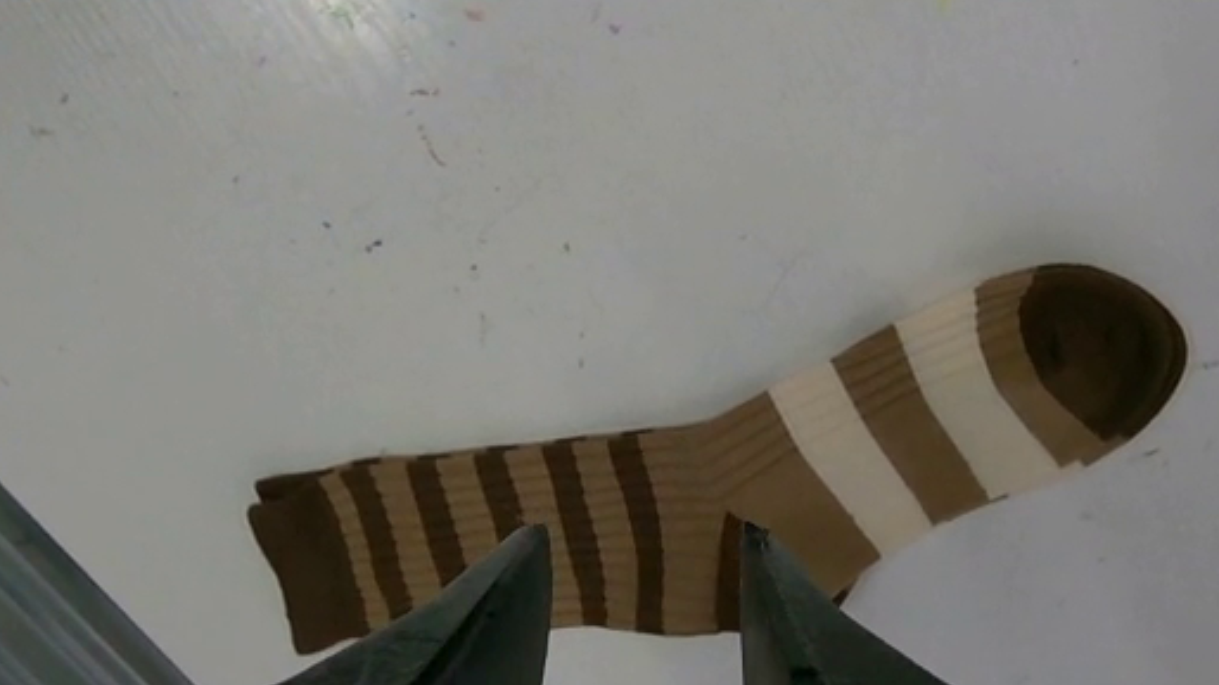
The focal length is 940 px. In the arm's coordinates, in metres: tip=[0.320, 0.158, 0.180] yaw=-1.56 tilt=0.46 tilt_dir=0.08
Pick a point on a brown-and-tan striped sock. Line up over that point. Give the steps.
Brown-and-tan striped sock: at (1023, 378)
Where the gripper would land: (683, 280)
Gap right in the picture ≈ 0.110 m
Gap up in the picture ≈ -0.027 m
Picture right, in the arm's axes = (cos(yaw), sin(yaw)) = (cos(-1.56), sin(-1.56)) = (0.011, -1.000)
Picture up, in the arm's axes = (-sin(yaw), cos(yaw)) = (1.000, 0.011)
Move = gap right · picture right + gap up · picture up = 0.110 · (0.011, -1.000) + (-0.027) · (1.000, 0.011) = (-0.026, -0.110) m
New position = tip + move = (0.320, 0.158) + (-0.026, -0.110) = (0.294, 0.048) m
Length of the move = √((-0.026)² + (-0.110)²) = 0.113 m
Lined up before the move (within 0.02 m)? 0.113 ≥ 0.02, so no
